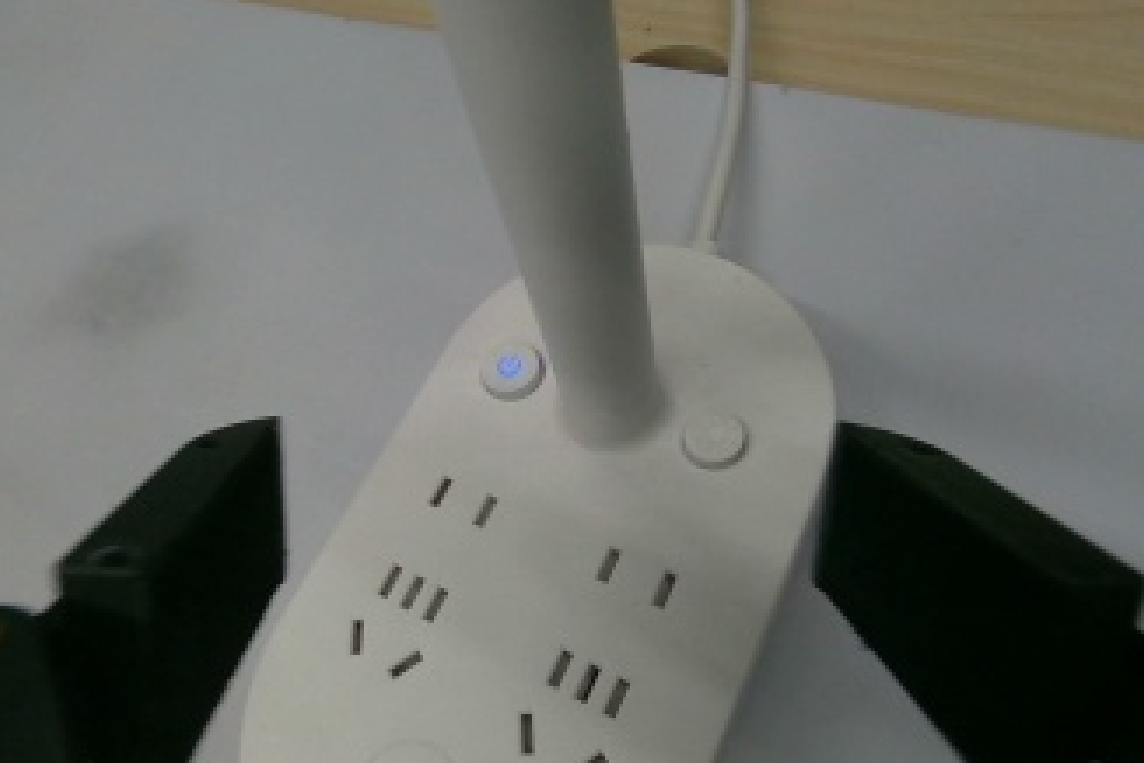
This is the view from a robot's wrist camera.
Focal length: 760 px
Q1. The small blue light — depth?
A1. 0.197 m

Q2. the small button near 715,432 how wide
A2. 0.014 m

